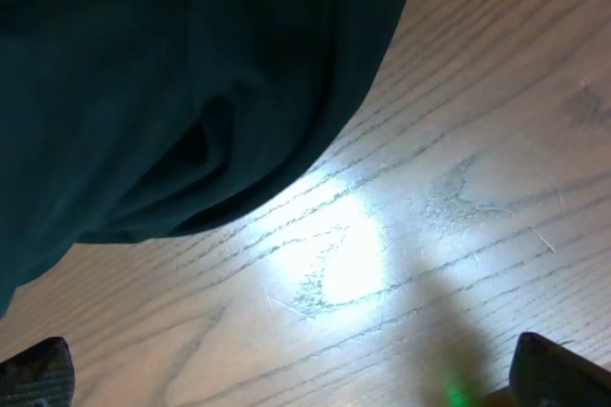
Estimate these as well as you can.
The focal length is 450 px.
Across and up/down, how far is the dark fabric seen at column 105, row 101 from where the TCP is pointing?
Move 8.2cm left and 3.2cm up to align with the dark fabric seen at column 105, row 101.
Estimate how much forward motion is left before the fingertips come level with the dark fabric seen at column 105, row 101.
That'd be 12.7cm.
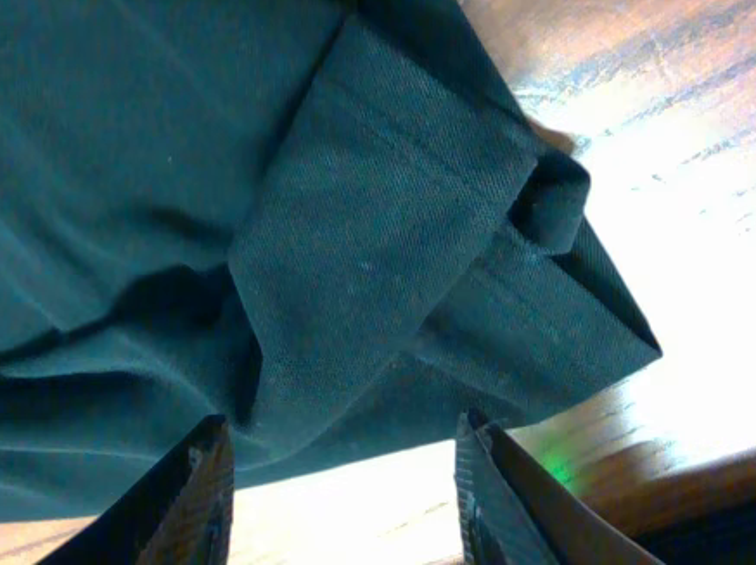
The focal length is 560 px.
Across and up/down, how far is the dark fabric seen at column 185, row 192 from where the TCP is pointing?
Move 5.4cm left and 1.0cm up to align with the dark fabric seen at column 185, row 192.
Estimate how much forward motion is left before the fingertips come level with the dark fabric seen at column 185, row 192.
That'd be 11.1cm.
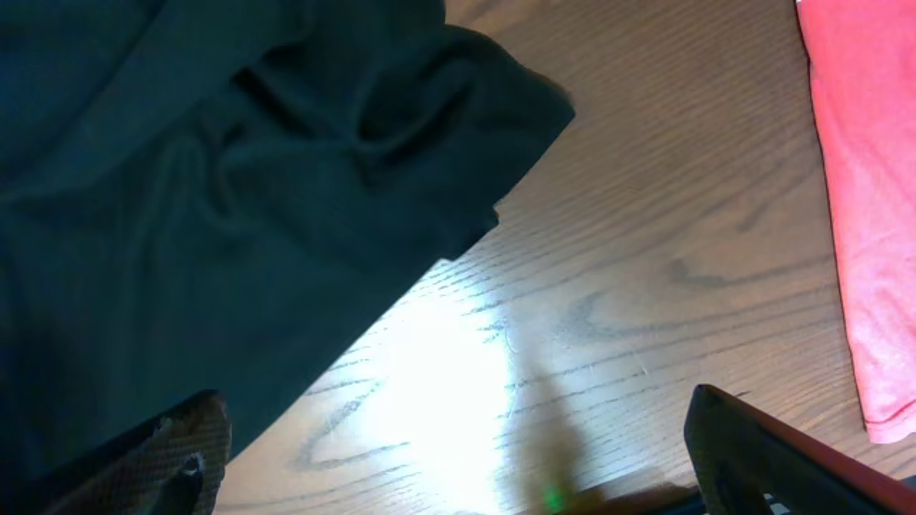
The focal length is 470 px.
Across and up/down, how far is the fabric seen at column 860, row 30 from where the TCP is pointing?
Move 23.2cm right and 7.9cm up to align with the fabric seen at column 860, row 30.
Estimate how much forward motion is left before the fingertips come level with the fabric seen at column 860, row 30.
That'd be 22.4cm.
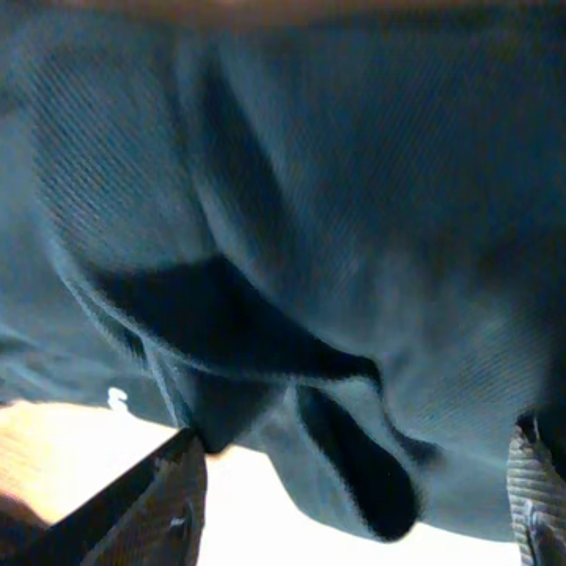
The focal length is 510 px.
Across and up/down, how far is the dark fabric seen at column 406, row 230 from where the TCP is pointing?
Move 1.1cm right and 3.6cm up to align with the dark fabric seen at column 406, row 230.
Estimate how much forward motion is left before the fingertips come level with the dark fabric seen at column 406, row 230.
That'd be 3.0cm.
